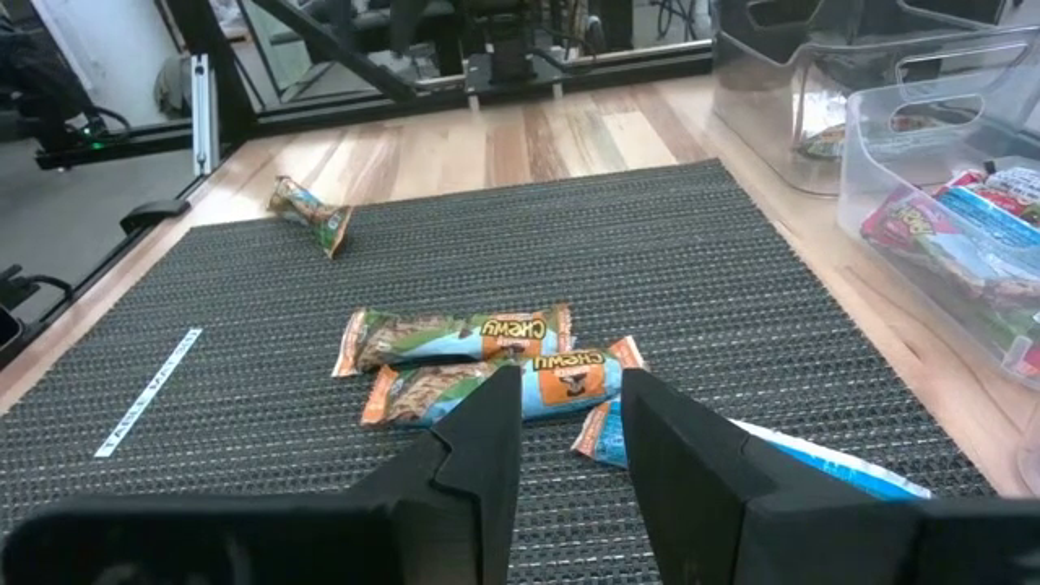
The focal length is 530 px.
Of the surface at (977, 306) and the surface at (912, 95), the surface at (912, 95) is higher.
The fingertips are 119 millimeters off the table.
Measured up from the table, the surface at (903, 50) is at 103 millimeters.
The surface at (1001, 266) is 26 millimeters above the table.
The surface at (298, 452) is 0 millimeters above the table.
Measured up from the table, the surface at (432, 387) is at 21 millimeters.
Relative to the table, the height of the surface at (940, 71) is 87 millimeters.
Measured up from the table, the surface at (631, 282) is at 0 millimeters.
